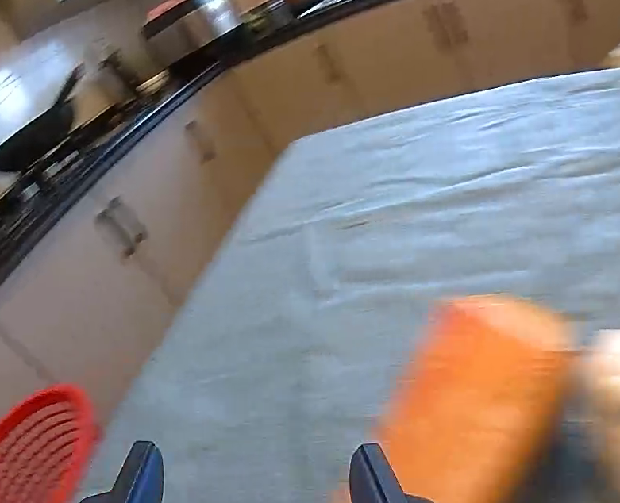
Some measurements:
Which would the camera see as farther away: pixel (x=327, y=264) or pixel (x=509, y=92)?
[a] pixel (x=509, y=92) [b] pixel (x=327, y=264)
Answer: [a] pixel (x=509, y=92)
Report the depth value at pixel (x=136, y=63).
[a] 120.5cm [b] 180.1cm [c] 54.0cm [d] 80.6cm
Answer: [b] 180.1cm
Measure pixel (x=502, y=151) to pixel (x=42, y=86), straight line.
[a] 164.5cm [b] 414.0cm [c] 260.9cm [d] 656.8cm
Answer: [a] 164.5cm
How far away from the viewer does pixel (x=134, y=417) sit?
[a] 31.8cm [b] 15.7cm
Answer: [a] 31.8cm
So which is further, pixel (x=502, y=151) or pixel (x=42, y=86)?
[a] pixel (x=42, y=86) [b] pixel (x=502, y=151)
Answer: [a] pixel (x=42, y=86)
Give me the range from the camera to pixel (x=129, y=71).
[a] 281.2cm [b] 165.1cm
Answer: [b] 165.1cm
How long would a straight line from pixel (x=136, y=63) to pixel (x=134, y=417) be?
[a] 103.6cm [b] 182.9cm
Answer: [b] 182.9cm
What is the Euclidean distance between pixel (x=327, y=264) and pixel (x=129, y=71)?
[a] 319.4cm [b] 160.9cm [c] 634.2cm
Answer: [b] 160.9cm
